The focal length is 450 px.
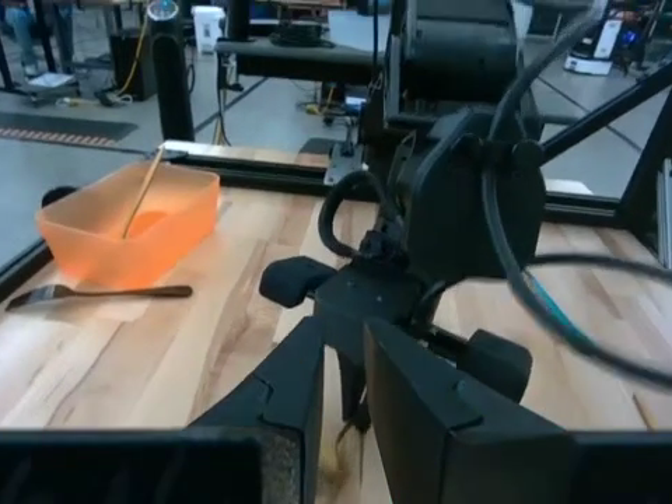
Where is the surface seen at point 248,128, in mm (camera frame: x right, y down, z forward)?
(-693, -971, 3522)

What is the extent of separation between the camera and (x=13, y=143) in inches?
116.06

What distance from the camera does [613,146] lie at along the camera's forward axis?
381.6 centimetres

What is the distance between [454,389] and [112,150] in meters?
3.38

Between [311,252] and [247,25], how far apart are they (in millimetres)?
710

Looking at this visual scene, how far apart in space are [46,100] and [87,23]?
1.07 meters

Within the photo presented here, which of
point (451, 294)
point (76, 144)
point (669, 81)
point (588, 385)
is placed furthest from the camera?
point (76, 144)

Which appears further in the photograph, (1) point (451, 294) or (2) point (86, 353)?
(1) point (451, 294)

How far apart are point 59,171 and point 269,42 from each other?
7.408 ft

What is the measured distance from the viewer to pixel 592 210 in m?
0.68

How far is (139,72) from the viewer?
3912 mm

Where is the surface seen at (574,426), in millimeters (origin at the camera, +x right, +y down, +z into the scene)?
(185, 136, 363)

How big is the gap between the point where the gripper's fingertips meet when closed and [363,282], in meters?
0.15

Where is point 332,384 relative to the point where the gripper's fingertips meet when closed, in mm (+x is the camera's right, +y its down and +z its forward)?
(-6, 89, 263)

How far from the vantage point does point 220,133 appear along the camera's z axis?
116.3 centimetres

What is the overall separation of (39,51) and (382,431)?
5183 millimetres

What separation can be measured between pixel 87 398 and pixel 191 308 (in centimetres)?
12.7

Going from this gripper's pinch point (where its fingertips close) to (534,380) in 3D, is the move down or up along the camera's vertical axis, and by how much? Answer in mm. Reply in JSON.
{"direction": "down", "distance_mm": 91}

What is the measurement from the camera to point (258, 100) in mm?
4246

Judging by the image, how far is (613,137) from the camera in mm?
4014

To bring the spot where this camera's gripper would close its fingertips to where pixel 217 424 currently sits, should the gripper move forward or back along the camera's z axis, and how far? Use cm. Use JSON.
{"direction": "back", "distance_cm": 5.2}

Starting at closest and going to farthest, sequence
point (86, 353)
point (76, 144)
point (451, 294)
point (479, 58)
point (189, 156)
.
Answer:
point (479, 58)
point (86, 353)
point (451, 294)
point (189, 156)
point (76, 144)

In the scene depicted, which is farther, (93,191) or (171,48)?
(171,48)

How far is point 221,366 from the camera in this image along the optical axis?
37.9 centimetres

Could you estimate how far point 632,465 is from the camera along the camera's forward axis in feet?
0.12

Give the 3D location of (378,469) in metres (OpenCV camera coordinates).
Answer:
(0.029, 0.150, 0.313)

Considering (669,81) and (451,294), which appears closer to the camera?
(451,294)
